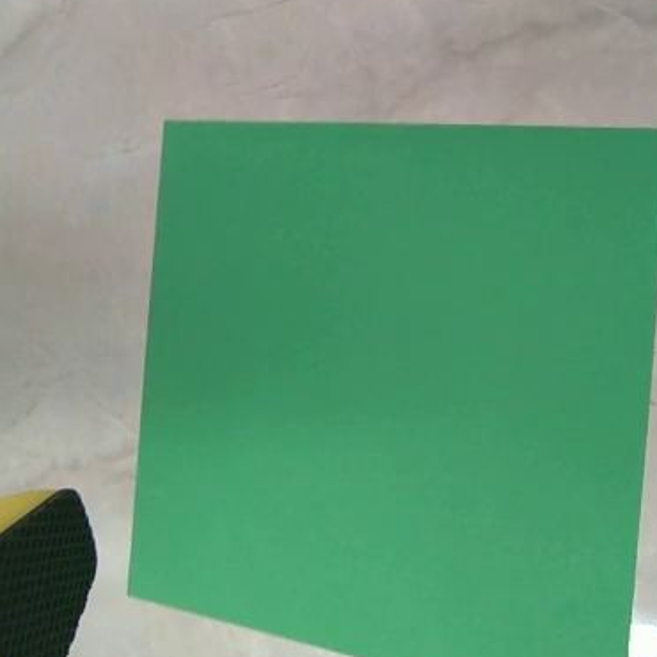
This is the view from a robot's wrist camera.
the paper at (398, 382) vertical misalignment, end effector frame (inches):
down by 3
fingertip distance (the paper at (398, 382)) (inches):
6
